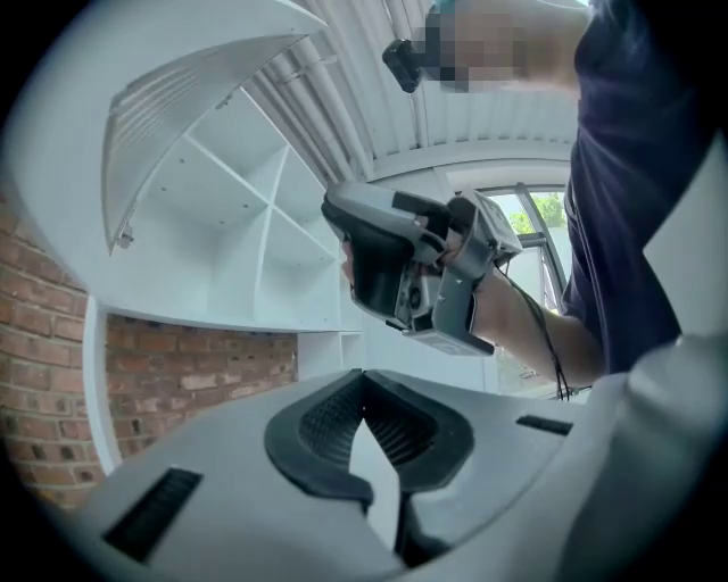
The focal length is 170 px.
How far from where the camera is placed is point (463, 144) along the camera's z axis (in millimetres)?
1255

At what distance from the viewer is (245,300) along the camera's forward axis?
347 mm

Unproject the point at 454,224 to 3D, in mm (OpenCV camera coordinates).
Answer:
(76, -55, 129)

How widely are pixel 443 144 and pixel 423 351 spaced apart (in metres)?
1.925

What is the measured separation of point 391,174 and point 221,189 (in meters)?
1.602

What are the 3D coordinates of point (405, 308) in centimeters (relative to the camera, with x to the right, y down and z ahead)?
(3.6, 1.7, 14.5)

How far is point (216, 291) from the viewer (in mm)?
393

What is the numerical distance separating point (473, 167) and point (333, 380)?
6.743 ft

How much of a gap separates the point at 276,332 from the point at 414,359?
0.864m

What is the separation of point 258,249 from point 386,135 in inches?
66.51

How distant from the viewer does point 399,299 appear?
0.483 feet

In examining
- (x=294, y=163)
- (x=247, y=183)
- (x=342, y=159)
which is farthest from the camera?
(x=342, y=159)

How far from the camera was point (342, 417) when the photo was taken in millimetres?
81

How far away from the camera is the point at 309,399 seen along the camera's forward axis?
0.228 feet

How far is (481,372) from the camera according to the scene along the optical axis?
3.073ft

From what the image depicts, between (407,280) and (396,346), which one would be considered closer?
(407,280)

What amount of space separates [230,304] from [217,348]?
0.830ft

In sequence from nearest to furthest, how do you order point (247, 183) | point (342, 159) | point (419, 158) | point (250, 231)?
point (247, 183)
point (250, 231)
point (342, 159)
point (419, 158)

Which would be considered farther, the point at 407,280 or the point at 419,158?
the point at 419,158

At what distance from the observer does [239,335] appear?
0.554m

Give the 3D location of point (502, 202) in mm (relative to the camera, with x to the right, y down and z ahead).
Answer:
(1506, -949, 1458)

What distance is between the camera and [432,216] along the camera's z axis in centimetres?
12.7

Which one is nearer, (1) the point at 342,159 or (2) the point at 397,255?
(2) the point at 397,255
